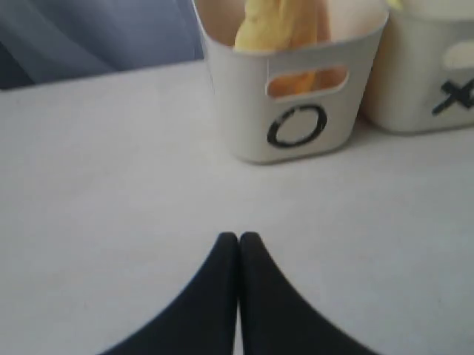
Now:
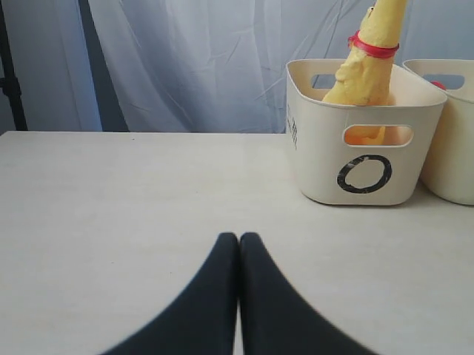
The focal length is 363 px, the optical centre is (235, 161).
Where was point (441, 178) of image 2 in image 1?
[381, 110]
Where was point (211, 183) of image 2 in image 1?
[121, 155]
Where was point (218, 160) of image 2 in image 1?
[127, 116]
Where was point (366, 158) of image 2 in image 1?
[296, 110]
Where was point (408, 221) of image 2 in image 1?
[348, 169]
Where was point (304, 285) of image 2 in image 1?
hidden
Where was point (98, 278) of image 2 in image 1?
out of view
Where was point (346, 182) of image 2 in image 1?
[278, 139]
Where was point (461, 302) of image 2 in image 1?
[406, 271]
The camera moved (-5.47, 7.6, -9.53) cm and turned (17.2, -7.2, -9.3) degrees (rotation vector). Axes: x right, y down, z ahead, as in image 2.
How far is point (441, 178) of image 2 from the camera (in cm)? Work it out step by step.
In image 1: (381, 110)
Lens distortion: small
With the camera's turn undone = (381, 110) rotated by (-17.2, 7.2, 9.3) degrees = (437, 250)
Disparity in y = 250 - 178 = 72 px
Pixels from centre = 250 - 161 = 89 px
Depth = (focal length * move down - pixels from centre * move ahead) / disparity = (363 * 7.6 - 89 * (-9.53)) / 72 = (2758.8 - (-848.17)) / 72 = 3606.97 / 72 = 50.1 cm
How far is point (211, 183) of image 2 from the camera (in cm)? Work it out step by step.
In image 1: (121, 155)
Lens distortion: small
With the camera's turn undone = (121, 155) rotated by (-17.2, 7.2, 9.3) degrees = (160, 250)
Disparity in y = 250 - 183 = 67 px
Pixels from centre = 250 - 161 = 89 px
Depth = (focal length * move down - pixels from centre * move ahead) / disparity = (363 * 7.6 - 89 * (-9.53)) / 67 = (2758.8 - (-848.17)) / 67 = 3606.97 / 67 = 53.8 cm
